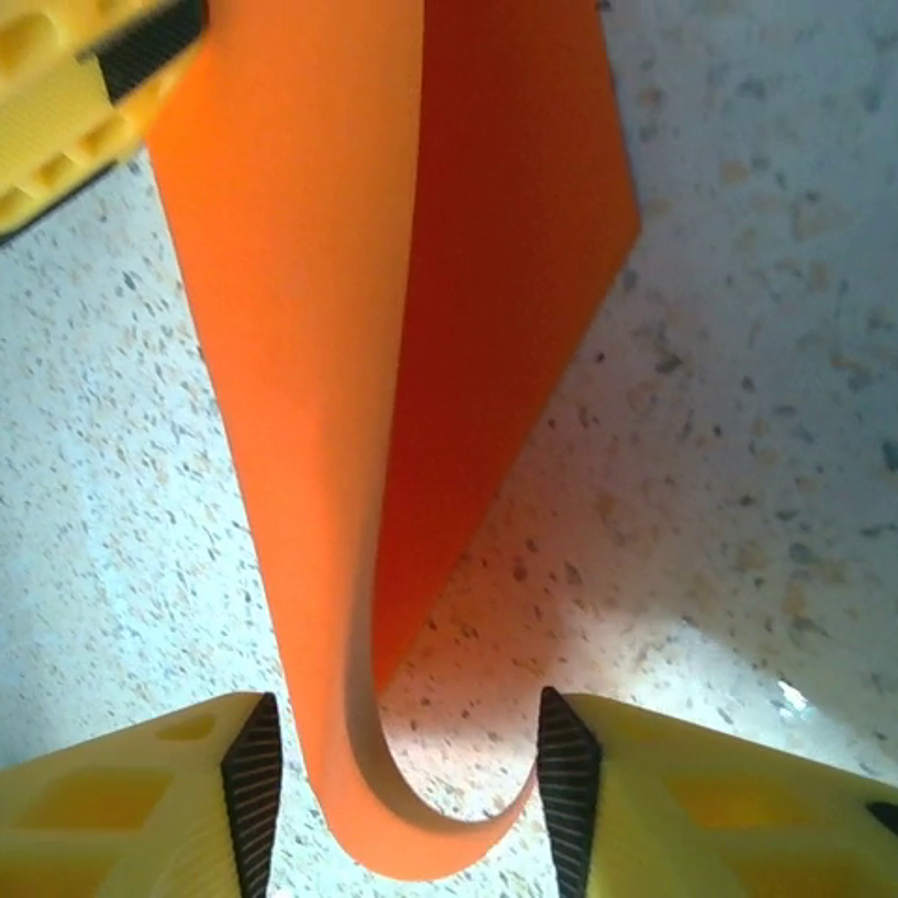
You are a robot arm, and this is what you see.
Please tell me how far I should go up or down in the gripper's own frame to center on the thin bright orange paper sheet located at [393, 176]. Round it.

It's 6 cm up.

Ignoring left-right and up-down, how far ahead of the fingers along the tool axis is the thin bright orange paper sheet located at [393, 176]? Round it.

About 5 cm, forward only.

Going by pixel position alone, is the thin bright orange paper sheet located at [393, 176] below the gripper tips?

No.

